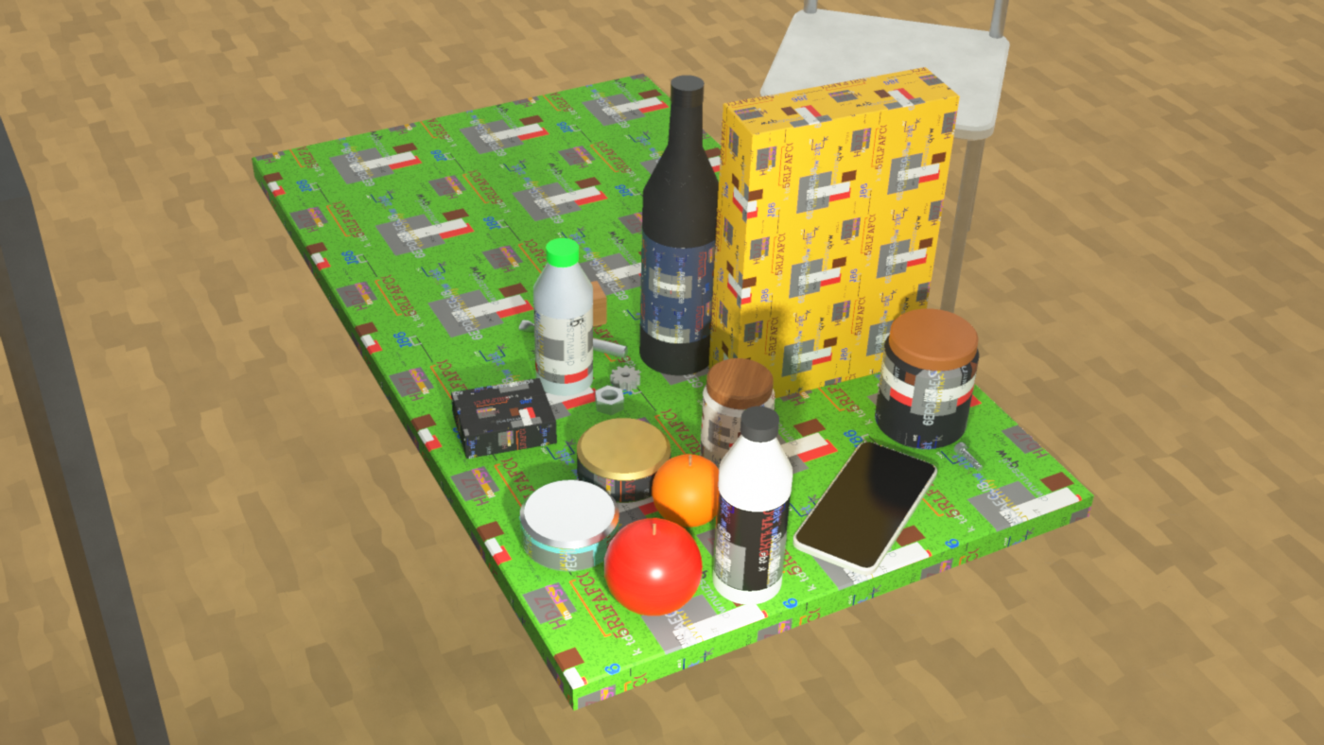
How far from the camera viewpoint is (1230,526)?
2743 millimetres

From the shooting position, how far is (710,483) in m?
1.366

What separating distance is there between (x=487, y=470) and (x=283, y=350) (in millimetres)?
1725

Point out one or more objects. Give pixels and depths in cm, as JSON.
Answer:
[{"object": "nut", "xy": [609, 400], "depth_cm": 153.5}, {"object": "can", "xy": [568, 525], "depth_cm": 134.5}]

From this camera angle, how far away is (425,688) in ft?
7.910

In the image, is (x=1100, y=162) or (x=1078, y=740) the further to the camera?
(x=1100, y=162)

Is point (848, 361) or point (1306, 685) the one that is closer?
point (848, 361)

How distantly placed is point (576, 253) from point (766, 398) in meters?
0.226

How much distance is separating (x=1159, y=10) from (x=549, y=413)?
3.438m

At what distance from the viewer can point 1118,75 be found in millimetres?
4081

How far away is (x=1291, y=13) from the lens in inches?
173.32

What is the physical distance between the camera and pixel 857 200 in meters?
1.436

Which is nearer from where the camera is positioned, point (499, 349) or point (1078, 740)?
point (499, 349)

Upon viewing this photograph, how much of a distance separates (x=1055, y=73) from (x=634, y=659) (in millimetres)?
3154

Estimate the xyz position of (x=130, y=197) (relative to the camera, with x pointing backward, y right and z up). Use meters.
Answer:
(-3.497, -1.169, 0.386)

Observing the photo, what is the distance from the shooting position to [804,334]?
1.507 m

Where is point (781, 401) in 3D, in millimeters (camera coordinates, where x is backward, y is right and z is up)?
(-1541, 116, -28)

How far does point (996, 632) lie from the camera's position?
253.3 centimetres
